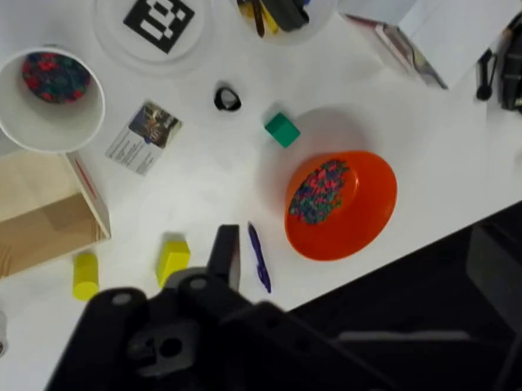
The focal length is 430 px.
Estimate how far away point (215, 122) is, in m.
0.536
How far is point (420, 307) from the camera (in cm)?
226.2
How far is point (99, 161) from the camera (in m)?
0.506
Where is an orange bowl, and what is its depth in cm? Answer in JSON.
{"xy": [361, 230], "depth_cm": 65.3}
